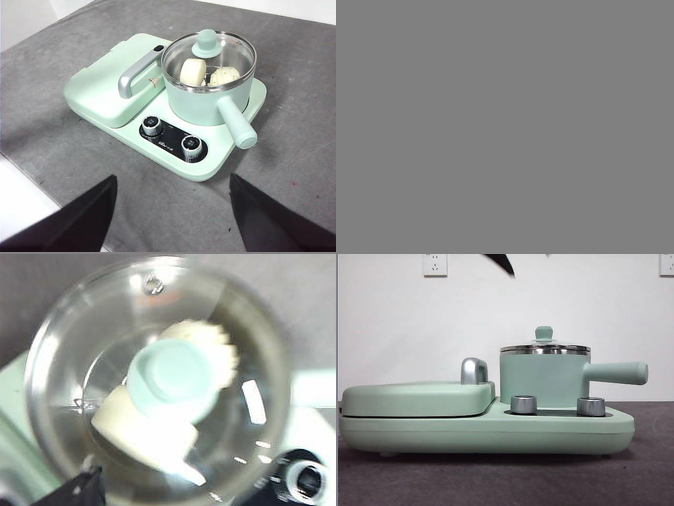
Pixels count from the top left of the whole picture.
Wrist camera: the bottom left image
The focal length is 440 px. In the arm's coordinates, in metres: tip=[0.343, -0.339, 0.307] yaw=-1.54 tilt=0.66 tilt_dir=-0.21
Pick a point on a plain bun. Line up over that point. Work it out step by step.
Plain bun: at (144, 430)
Where the gripper would land: (187, 489)
Error right in the picture ≈ -0.027 m
Error up in the picture ≈ 0.035 m
Picture right, in the arm's axes = (cos(yaw), sin(yaw)) = (cos(-1.54), sin(-1.54)) = (0.031, -1.000)
Picture up, in the arm's axes = (-sin(yaw), cos(yaw)) = (1.000, 0.031)
Move = error right × picture right + error up × picture up = -0.027 × (0.031, -1.000) + 0.035 × (1.000, 0.031) = (0.034, 0.028) m
New position = tip + move = (0.343, -0.339) + (0.034, 0.028) = (0.377, -0.311) m
Length of the move = √(0.034² + 0.028²) = 0.044 m
Lined up already (within 0.02 m)? 0.044 ≥ 0.02, so no
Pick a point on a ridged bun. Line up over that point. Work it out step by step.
Ridged bun: at (219, 346)
Where the gripper would land: (187, 489)
Error right in the picture ≈ 0.016 m
Error up in the picture ≈ 0.085 m
Picture right, in the arm's axes = (cos(yaw), sin(yaw)) = (cos(-1.54), sin(-1.54)) = (0.031, -1.000)
Picture up, in the arm's axes = (-sin(yaw), cos(yaw)) = (1.000, 0.031)
Move = error right × picture right + error up × picture up = 0.016 × (0.031, -1.000) + 0.085 × (1.000, 0.031) = (0.085, -0.013) m
New position = tip + move = (0.343, -0.339) + (0.085, -0.013) = (0.428, -0.352) m
Length of the move = √(0.085² + (-0.013)²) = 0.086 m
Lined up already (within 0.02 m)? 0.086 ≥ 0.02, so no
